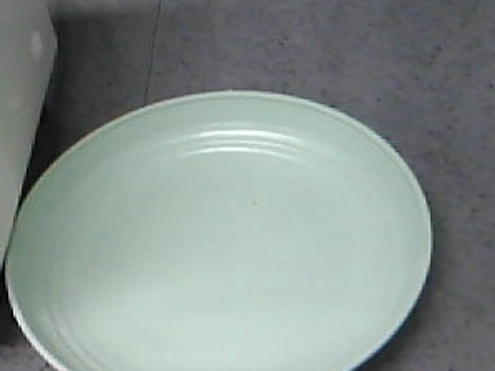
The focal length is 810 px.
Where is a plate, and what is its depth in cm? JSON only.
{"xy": [225, 247], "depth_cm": 40.5}
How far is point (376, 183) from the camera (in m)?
0.40
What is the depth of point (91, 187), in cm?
42.7
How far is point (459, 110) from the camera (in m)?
0.44
